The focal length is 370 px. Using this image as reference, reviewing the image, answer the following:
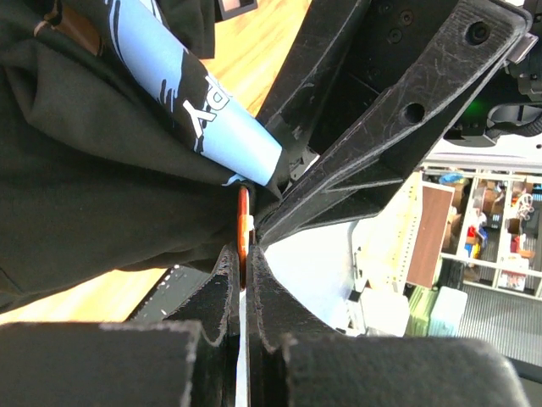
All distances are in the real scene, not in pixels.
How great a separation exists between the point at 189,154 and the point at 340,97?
0.275 feet

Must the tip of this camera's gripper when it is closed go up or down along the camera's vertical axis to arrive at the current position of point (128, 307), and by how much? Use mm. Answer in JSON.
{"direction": "down", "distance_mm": 78}

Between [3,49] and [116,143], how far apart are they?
0.236 feet

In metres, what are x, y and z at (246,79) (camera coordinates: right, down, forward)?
(-0.030, -0.150, 0.443)

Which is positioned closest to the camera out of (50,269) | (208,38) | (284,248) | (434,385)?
(434,385)

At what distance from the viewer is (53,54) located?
158mm

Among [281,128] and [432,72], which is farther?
[281,128]

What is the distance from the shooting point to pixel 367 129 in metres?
0.147

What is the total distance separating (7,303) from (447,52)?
27.7cm

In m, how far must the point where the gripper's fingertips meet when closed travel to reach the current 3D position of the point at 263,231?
0.011

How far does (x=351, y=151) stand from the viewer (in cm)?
14.7

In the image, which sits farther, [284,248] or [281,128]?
[284,248]

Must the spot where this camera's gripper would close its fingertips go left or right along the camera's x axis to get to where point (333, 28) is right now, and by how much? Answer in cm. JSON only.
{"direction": "right", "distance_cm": 3.7}

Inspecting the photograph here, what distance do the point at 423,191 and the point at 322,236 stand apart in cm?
356.5

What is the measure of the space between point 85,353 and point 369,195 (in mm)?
178

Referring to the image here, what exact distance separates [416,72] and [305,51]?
0.153 ft

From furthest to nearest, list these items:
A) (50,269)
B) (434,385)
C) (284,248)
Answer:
1. (284,248)
2. (50,269)
3. (434,385)

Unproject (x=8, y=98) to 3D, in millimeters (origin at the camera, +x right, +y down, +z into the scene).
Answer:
(-132, -52, 174)

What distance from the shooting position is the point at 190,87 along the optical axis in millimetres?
147

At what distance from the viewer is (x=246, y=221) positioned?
5.43 inches

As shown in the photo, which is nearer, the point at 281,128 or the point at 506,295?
the point at 281,128

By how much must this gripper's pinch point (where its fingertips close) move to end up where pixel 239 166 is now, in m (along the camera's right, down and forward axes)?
(-0.002, -0.034, 0.002)

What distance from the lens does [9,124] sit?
0.174 metres

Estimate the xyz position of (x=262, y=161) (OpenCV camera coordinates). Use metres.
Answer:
(-0.004, -0.017, 0.150)

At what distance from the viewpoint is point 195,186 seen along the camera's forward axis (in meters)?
0.168

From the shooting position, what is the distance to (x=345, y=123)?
7.62 inches

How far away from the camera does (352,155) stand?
0.481ft
